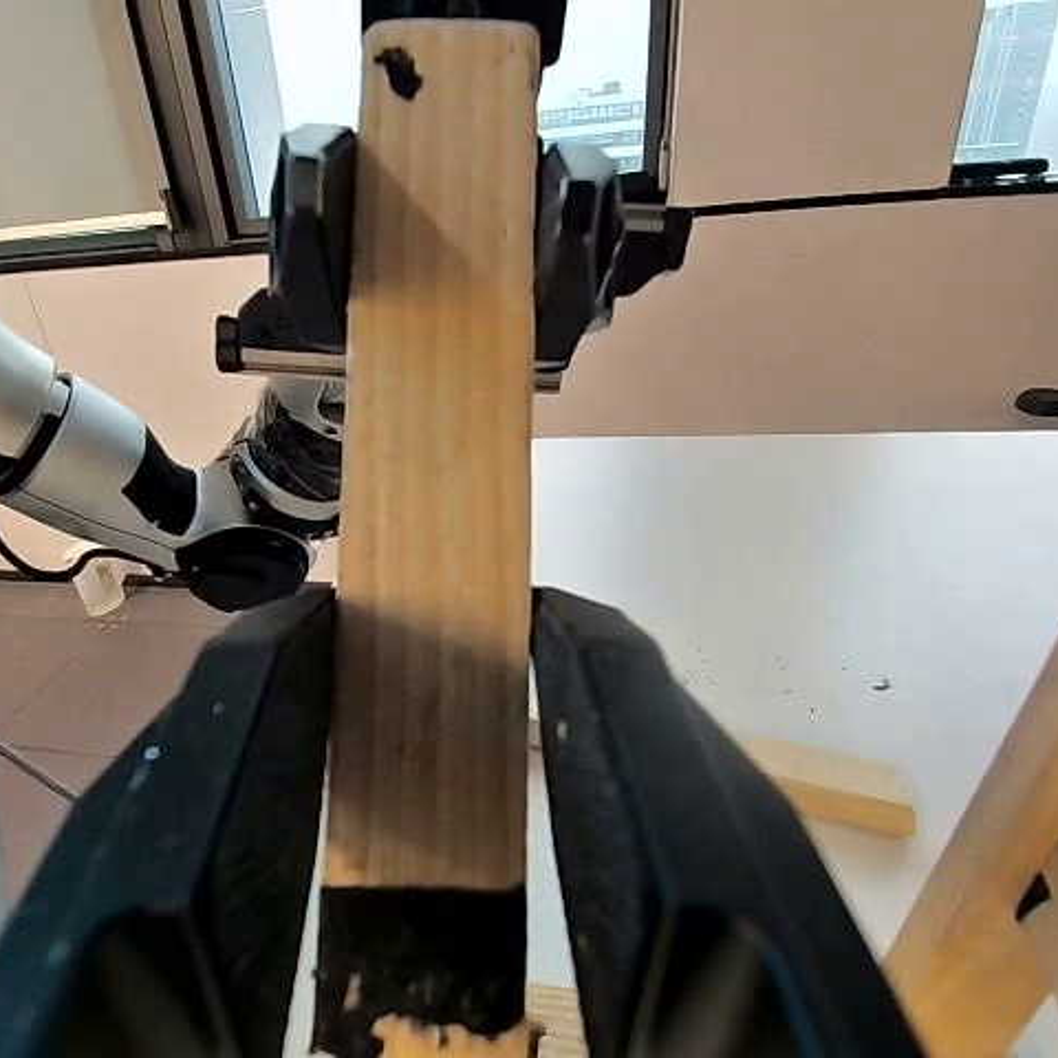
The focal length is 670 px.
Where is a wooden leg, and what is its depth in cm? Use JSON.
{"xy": [424, 869], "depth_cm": 9.1}
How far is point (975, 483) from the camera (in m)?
0.66
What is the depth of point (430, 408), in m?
0.10
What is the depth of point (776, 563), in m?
0.57
